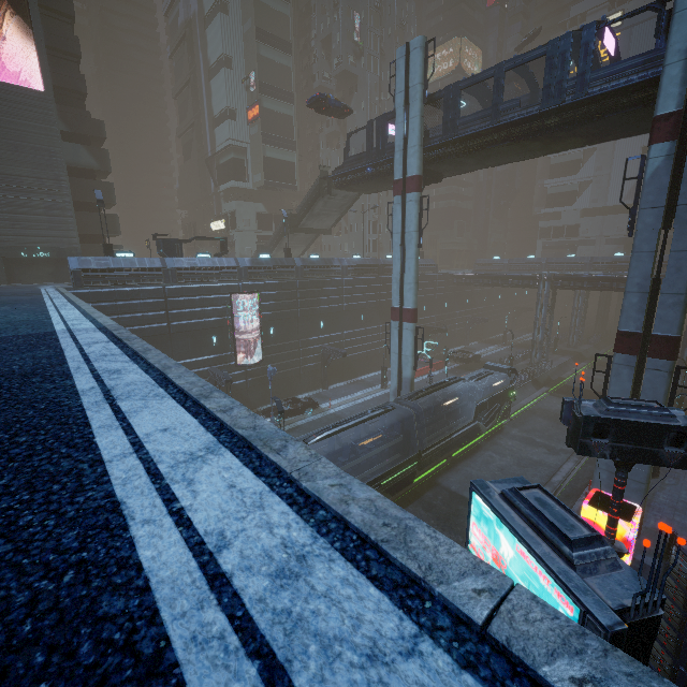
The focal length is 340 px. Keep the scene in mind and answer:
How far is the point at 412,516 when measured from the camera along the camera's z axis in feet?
5.74

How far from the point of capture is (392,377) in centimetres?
2766

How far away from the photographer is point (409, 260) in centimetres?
2462

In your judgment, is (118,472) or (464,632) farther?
(118,472)

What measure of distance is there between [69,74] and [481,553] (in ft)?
152

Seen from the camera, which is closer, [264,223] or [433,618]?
[433,618]

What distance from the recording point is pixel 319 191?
1258 inches

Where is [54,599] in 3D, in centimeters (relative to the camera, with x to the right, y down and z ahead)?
(-115, 101, 136)

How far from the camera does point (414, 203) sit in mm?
23516

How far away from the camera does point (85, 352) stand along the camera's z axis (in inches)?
209

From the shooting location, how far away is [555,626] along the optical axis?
1218 mm

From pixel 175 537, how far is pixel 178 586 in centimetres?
30

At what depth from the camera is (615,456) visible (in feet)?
30.9

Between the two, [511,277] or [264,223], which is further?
[264,223]

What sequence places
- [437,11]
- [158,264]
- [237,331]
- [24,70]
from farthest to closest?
[437,11], [24,70], [237,331], [158,264]

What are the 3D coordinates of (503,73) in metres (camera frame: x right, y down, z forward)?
(9.00, -15.14, 19.27)

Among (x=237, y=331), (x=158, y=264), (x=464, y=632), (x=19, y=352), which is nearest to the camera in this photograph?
(x=464, y=632)

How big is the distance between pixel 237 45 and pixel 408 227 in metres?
41.5

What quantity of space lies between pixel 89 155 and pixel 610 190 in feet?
278

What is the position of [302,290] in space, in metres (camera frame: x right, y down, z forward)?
(-4.13, -5.31, 34.34)

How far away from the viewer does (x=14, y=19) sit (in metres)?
38.8

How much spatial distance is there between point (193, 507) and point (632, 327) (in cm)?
1993

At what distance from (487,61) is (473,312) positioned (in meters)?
57.5
